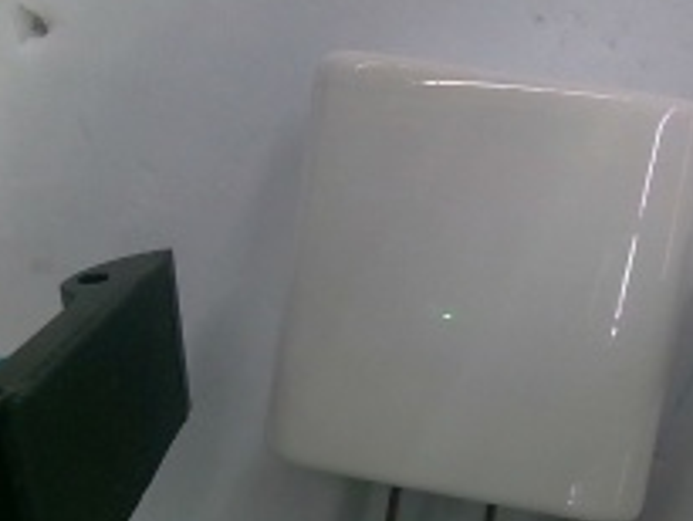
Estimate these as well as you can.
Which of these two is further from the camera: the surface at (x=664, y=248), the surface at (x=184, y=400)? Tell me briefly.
It's the surface at (x=184, y=400).
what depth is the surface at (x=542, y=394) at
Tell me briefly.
8.1 centimetres or so.
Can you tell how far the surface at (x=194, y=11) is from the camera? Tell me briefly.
The depth is 11.5 centimetres.
